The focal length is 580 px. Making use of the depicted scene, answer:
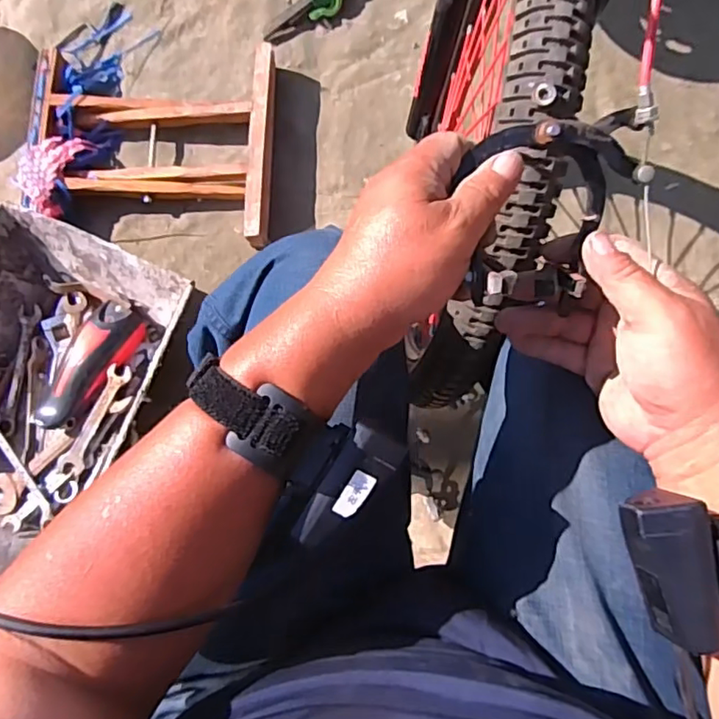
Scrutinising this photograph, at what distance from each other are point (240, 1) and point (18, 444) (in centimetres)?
79.2

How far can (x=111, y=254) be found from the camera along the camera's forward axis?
0.798 meters

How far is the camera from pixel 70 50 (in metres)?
0.932

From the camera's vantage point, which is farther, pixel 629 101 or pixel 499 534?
pixel 629 101

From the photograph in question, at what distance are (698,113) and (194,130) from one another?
0.772m

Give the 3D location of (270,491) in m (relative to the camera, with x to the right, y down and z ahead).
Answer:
(-0.045, 0.067, 0.296)

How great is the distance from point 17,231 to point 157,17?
0.429 m

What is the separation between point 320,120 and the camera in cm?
91.3

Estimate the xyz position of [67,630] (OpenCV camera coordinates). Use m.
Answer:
(-0.122, 0.113, 0.242)

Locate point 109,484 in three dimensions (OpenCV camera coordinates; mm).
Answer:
(-118, 59, 270)

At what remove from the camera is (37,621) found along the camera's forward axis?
0.795 feet

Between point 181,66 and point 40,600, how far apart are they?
0.915 m

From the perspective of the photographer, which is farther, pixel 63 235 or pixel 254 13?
pixel 254 13

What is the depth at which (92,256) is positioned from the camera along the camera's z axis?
31.98 inches

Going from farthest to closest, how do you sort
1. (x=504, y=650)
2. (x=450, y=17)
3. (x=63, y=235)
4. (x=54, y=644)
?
(x=63, y=235)
(x=450, y=17)
(x=504, y=650)
(x=54, y=644)

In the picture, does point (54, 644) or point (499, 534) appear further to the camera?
point (499, 534)

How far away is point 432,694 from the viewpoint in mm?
258

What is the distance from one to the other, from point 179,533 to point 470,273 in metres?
0.192

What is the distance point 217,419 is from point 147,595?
81 mm

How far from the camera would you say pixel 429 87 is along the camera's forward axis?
1.820ft

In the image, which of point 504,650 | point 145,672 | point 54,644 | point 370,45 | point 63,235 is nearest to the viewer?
point 54,644

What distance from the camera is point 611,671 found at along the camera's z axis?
0.351 meters

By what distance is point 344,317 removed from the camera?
0.279 metres
